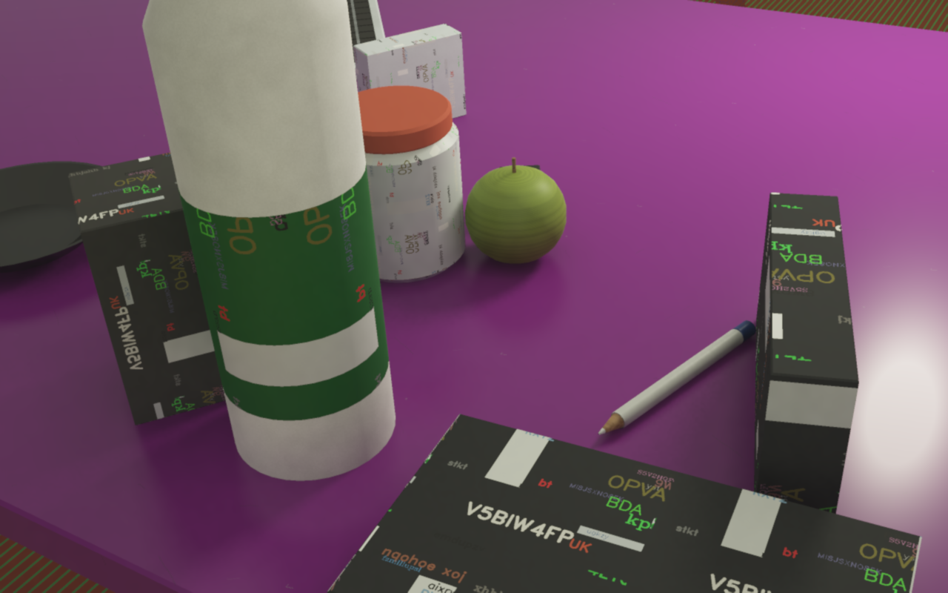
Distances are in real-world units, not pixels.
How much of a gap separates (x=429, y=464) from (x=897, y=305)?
330 millimetres

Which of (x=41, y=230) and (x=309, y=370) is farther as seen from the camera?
(x=41, y=230)

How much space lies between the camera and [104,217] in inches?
21.68

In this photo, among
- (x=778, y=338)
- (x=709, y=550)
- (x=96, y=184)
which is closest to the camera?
(x=709, y=550)

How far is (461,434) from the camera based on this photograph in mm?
527

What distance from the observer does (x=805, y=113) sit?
0.910 m

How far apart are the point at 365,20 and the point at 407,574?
0.775m

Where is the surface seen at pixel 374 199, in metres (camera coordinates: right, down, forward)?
(-0.062, -0.060, 0.681)

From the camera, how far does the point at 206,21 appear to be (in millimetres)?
436

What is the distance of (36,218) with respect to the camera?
0.814m

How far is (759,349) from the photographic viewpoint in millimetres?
594

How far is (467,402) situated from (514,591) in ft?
0.589

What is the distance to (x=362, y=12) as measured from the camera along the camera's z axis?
3.726ft

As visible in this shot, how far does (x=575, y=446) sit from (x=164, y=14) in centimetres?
26.4

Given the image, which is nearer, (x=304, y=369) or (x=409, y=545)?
(x=409, y=545)

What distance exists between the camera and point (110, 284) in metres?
0.560

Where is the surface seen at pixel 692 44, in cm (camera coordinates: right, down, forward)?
(21.2, -24.5, 105.7)
